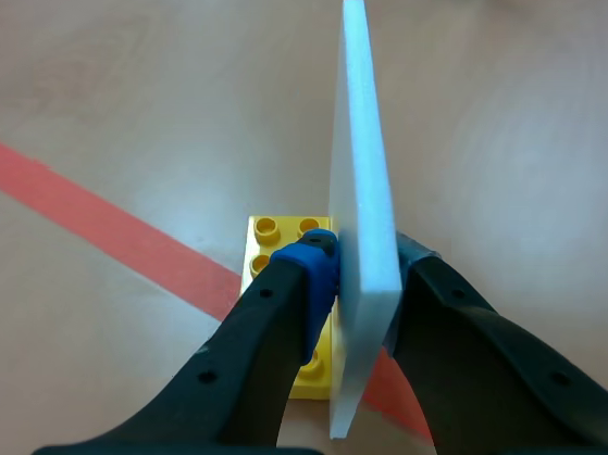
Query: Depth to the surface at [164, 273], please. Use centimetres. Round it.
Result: 17 cm
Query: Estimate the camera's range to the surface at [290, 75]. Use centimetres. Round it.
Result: 23 cm
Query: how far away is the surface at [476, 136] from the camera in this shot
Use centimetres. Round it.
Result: 22 cm
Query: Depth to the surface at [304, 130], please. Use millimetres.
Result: 213 mm
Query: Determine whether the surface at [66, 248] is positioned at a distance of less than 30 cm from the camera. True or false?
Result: true
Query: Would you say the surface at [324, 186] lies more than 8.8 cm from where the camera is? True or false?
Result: true
